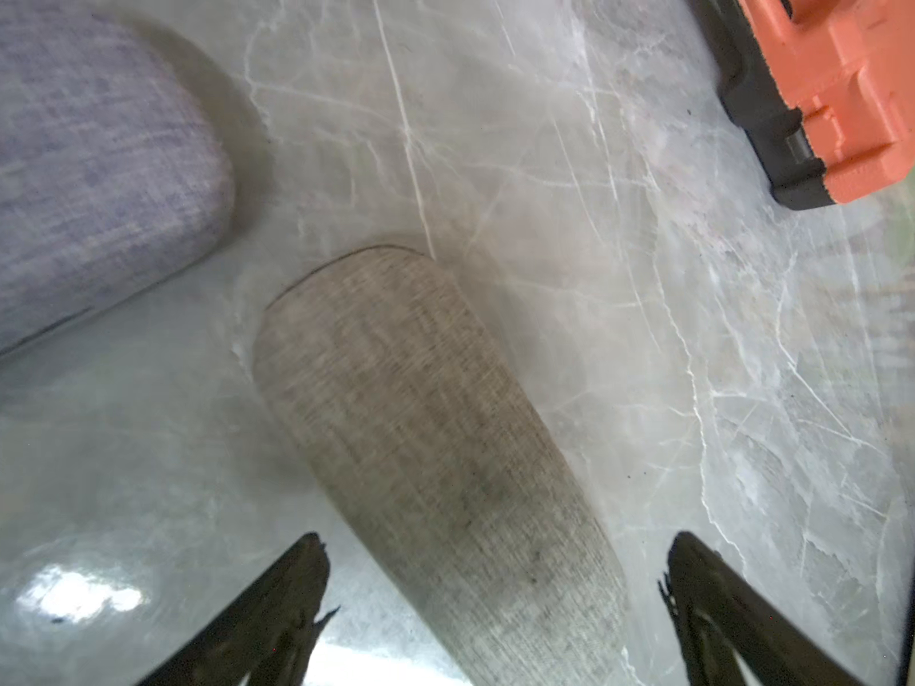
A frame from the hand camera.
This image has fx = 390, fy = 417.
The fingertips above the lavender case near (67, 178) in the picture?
no
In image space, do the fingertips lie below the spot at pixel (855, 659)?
no
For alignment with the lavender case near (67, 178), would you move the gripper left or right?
left
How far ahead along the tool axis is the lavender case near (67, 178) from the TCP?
1.8 cm
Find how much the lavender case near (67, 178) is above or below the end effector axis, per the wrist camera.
8.0 cm up
